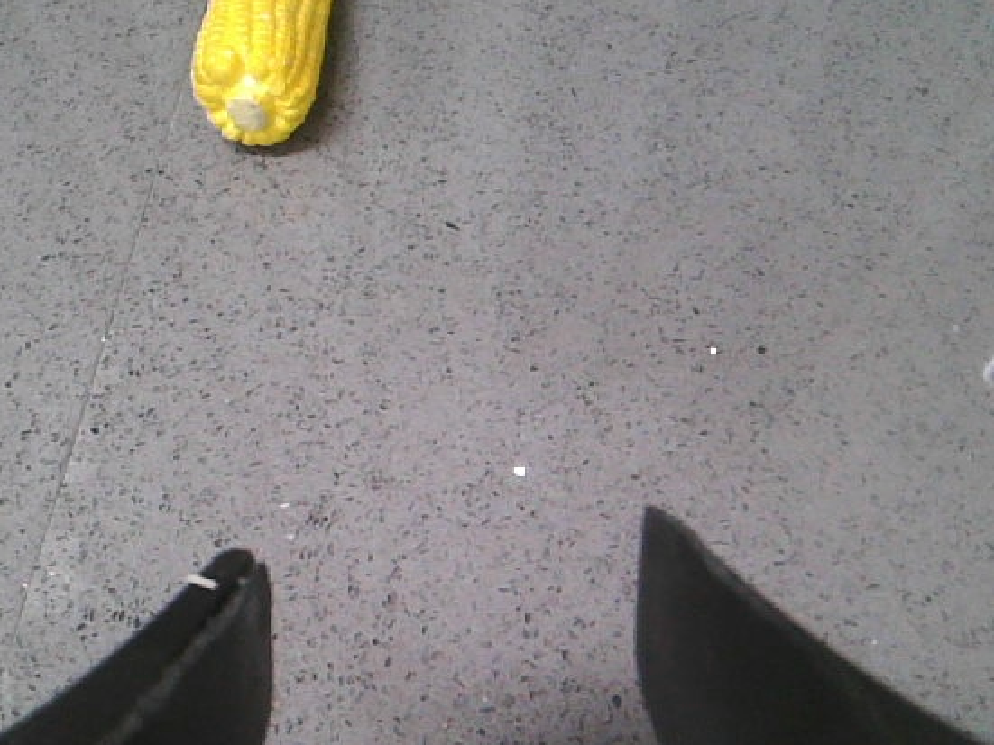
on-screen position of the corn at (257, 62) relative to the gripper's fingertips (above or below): above
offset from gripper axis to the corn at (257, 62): left by 76 millimeters; up by 60 millimeters
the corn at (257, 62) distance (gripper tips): 281 millimeters
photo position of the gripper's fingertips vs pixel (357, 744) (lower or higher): higher
